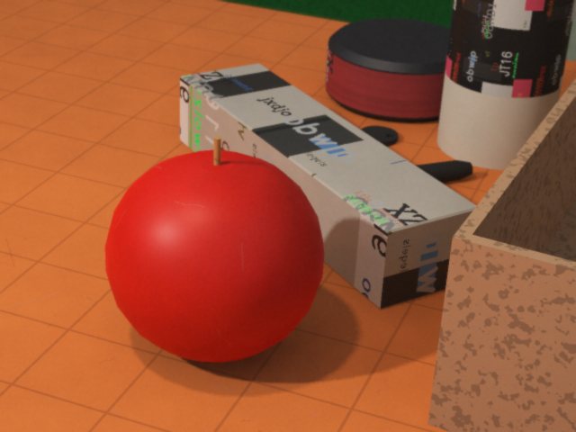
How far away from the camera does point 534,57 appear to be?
55.0 cm

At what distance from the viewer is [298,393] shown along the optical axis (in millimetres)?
405

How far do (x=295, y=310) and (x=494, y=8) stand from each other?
21.9 cm

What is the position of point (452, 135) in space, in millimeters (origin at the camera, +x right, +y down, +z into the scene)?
(85, -42, 584)

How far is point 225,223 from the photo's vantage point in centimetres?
37.8

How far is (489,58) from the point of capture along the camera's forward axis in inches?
21.77

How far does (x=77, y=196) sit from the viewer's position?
0.531 metres

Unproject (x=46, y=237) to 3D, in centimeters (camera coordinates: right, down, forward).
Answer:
(-10.6, 0.9, 49.5)

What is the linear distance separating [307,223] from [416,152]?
0.207 meters

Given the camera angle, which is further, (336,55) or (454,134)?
(336,55)

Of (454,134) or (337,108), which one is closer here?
(454,134)

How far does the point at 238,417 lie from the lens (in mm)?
391

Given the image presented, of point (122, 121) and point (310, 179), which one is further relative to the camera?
point (122, 121)

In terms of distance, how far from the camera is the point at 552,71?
56.0 centimetres

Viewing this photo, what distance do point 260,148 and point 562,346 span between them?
0.660 ft

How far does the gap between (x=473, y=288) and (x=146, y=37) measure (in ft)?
1.385

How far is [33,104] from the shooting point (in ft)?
2.048
